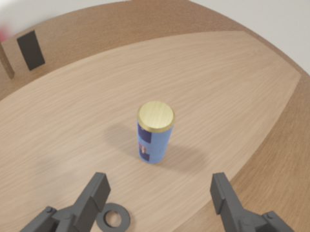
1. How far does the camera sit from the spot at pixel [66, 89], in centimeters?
39.7 cm or so.
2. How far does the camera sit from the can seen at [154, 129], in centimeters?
18.7 cm or so.
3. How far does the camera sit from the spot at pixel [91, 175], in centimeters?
26.7 cm or so.
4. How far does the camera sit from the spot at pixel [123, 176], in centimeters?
27.2 cm or so.
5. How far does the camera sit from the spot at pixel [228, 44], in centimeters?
68.6 cm or so.
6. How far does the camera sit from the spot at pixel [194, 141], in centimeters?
33.0 cm or so.
